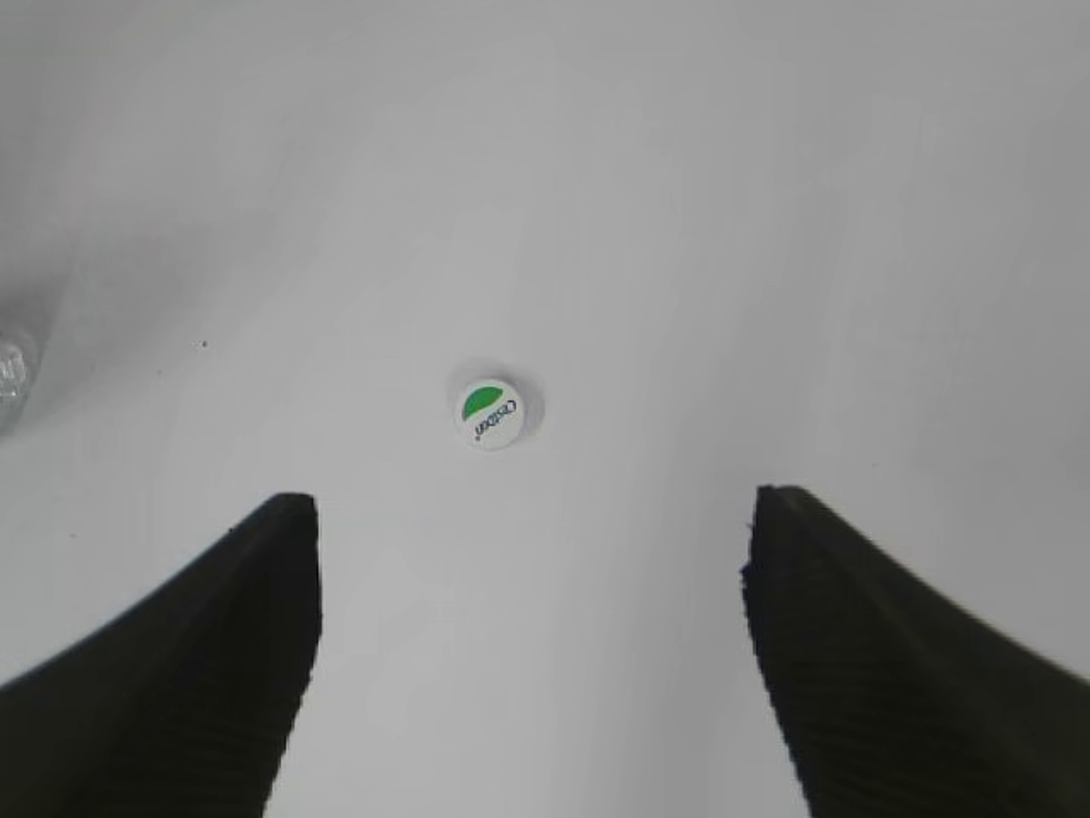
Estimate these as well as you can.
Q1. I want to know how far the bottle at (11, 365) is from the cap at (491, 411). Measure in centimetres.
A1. 20cm.

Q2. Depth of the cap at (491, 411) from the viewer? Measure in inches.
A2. 14in.

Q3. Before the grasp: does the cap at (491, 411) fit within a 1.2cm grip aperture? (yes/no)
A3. No.

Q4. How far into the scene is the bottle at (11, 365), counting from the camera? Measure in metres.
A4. 0.35m.

